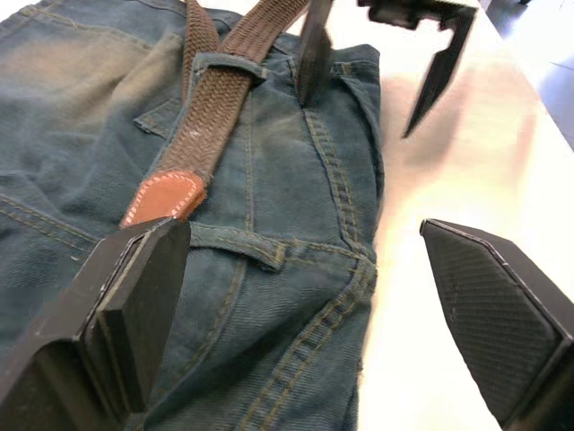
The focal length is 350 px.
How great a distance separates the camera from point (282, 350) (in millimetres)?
149

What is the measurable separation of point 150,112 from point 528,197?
0.882ft

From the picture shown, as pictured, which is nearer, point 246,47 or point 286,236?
point 286,236

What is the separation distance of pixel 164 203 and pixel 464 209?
18.1 centimetres

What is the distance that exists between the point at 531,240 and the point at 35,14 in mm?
478

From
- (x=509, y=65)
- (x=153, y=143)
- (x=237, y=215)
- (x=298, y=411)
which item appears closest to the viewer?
(x=298, y=411)

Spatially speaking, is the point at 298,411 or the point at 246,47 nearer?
the point at 298,411

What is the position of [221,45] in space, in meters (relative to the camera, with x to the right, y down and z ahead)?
(-0.047, -0.125, 0.259)

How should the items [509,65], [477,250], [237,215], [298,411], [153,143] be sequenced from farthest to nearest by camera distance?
[509,65]
[153,143]
[237,215]
[298,411]
[477,250]

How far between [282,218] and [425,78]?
128 millimetres

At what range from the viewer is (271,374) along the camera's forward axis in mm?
144

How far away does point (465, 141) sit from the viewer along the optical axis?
0.260 meters

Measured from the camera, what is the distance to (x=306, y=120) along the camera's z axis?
232 mm

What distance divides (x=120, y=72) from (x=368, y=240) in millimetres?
247

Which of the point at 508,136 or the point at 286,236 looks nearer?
the point at 286,236

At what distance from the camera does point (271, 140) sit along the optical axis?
8.79 inches

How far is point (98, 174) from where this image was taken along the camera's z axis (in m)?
0.208

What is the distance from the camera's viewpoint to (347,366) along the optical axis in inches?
5.81

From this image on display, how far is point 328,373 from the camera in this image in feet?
0.476

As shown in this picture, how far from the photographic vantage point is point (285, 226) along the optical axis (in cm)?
18.1

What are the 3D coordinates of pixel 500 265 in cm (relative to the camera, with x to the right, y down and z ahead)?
(4.3, 1.0, 6.9)

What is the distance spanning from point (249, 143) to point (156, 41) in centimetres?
17.3

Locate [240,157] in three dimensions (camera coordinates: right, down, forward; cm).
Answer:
(-2.7, -3.4, 21.2)
